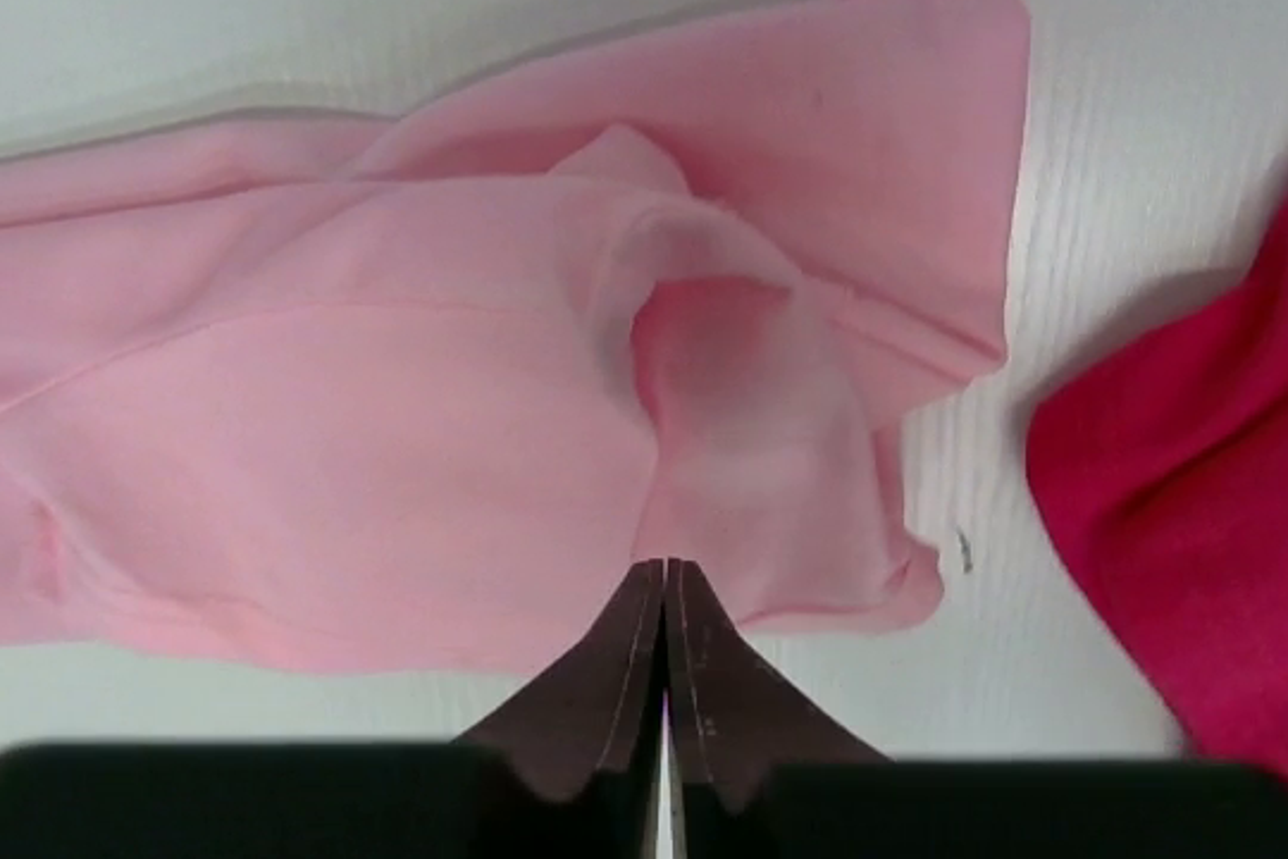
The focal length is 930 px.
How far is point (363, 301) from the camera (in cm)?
19.9
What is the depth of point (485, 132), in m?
0.189
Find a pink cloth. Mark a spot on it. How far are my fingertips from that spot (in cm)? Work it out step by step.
Where the fingertips would meet: at (662, 581), depth ≈ 14.9 cm
Pink cloth: at (337, 392), depth ≈ 21.0 cm
Forward = object depth - fingertip depth = 21.0 - 14.9 = 6.1 cm
Right of the fingertips ≈ -7.4 cm
Down from the fingertips ≈ -3.5 cm
Distance = √(forward² + right² + down²) = √(6.1² + (-7.4)² + (-3.5)²) = 10.2 cm
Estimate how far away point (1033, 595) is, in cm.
23.3
